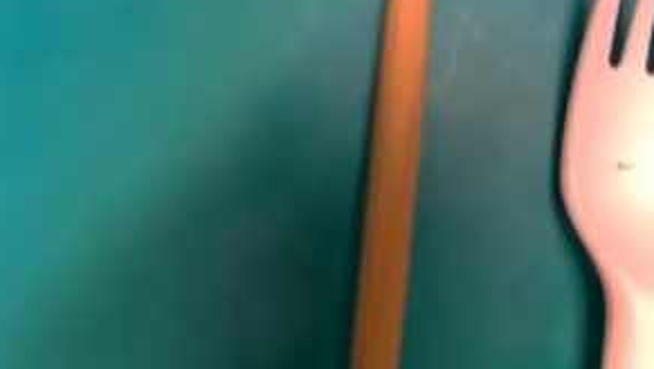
Prompt: From the camera, how far is the thin wooden stick at (385, 219)?
[A] 6 centimeters [B] 46 centimeters [C] 12 centimeters [D] 23 centimeters
Response: C

Prompt: How far back from the lens is the surface at (403, 73)?
[A] 7 centimeters [B] 4 centimeters [C] 12 centimeters
Response: C

Prompt: Quick one: depth of the white fork at (643, 219)?
[A] 29 centimeters [B] 11 centimeters [C] 18 centimeters
Response: B

Prompt: From the camera, how far is the surface at (50, 100)?
[A] 12 centimeters [B] 27 centimeters
Response: A

Prompt: What is the distance between the camera and the surface at (196, 300)?
[A] 3 centimeters [B] 12 centimeters [C] 6 centimeters [D] 24 centimeters
Response: B

Prompt: i need the depth for the surface at (214, 334)
[A] 12 centimeters [B] 6 centimeters [C] 3 centimeters
Response: A

Prompt: What distance separates the surface at (205, 322) from the camera?
[A] 12 centimeters [B] 20 centimeters
Response: A

Prompt: What is the distance between the camera and the surface at (423, 221)?
[A] 12 centimeters [B] 20 centimeters
Response: A

